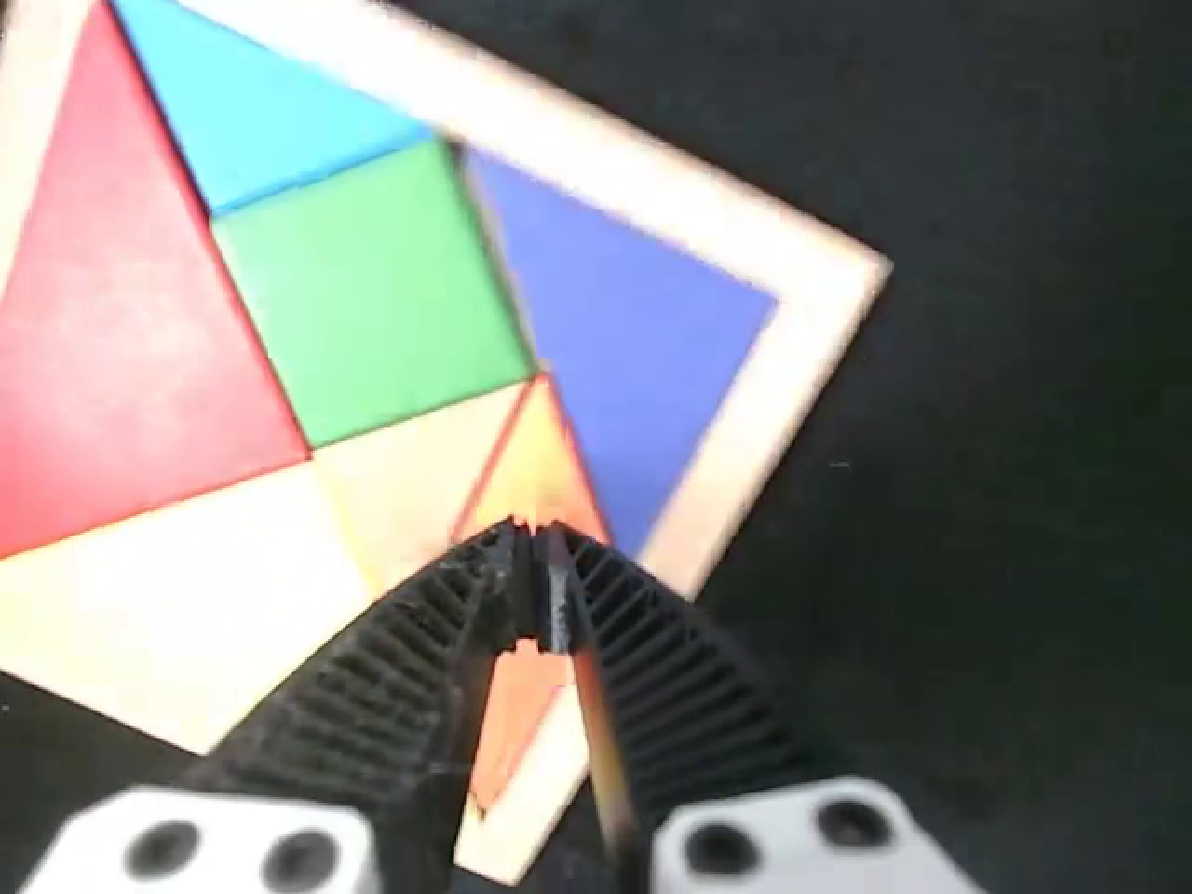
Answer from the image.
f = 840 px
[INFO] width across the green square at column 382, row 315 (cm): 3.9
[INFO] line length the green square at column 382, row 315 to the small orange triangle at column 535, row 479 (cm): 3.6
